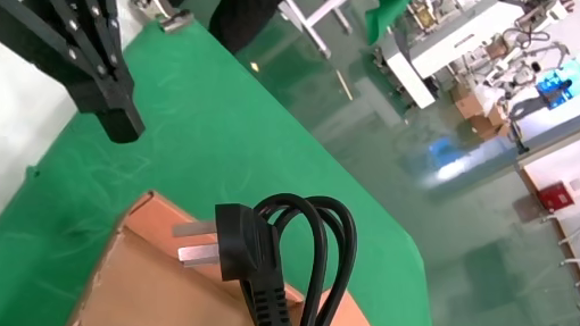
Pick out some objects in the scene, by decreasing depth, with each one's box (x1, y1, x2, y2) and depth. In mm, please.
- red box: [538, 182, 574, 212], 5912 mm
- brown cardboard box: [470, 116, 509, 141], 5560 mm
- brown cardboard box: [450, 83, 483, 119], 5353 mm

